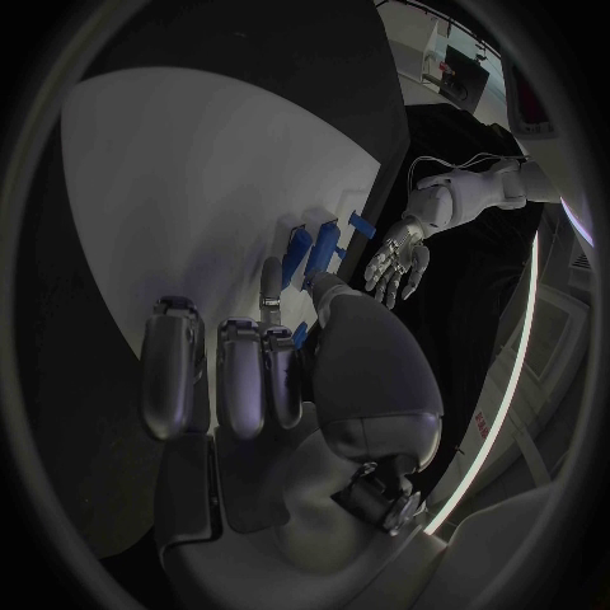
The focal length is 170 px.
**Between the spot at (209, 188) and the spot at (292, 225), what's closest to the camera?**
spot at (209, 188)

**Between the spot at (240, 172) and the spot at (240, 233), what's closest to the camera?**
spot at (240, 172)

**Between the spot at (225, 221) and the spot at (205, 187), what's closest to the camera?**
spot at (205, 187)

